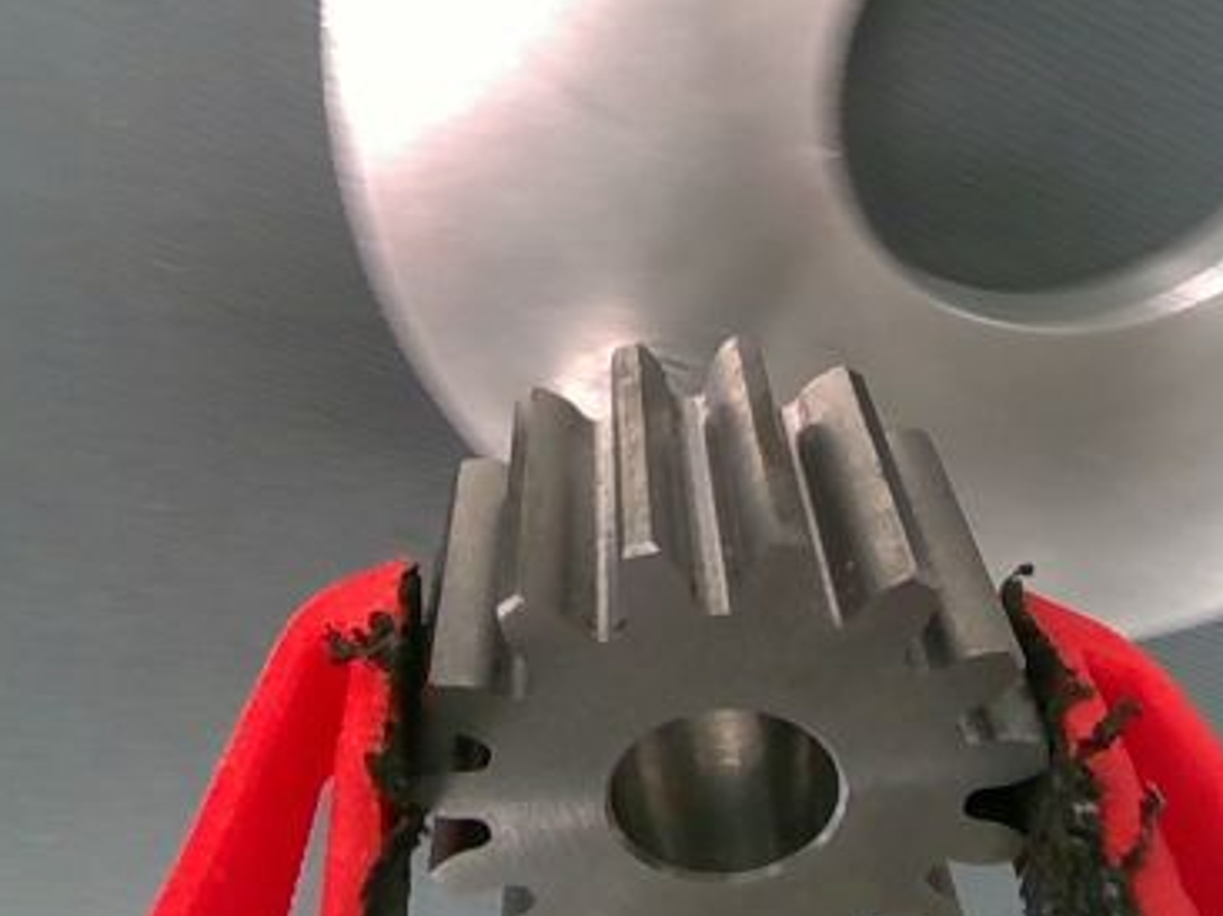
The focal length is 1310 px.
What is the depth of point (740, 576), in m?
0.08
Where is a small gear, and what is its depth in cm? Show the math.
Location: (730, 697)
Endpoints: (429, 668), (1020, 668)
Size in the image = 1020 − 429 = 591 px
True size ≈ 3.7 cm
Distance = focal length × true size / size in the image = 1310 × 3.7 / 591 = 8.2 cm
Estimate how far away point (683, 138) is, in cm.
12.0
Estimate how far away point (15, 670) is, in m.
0.16
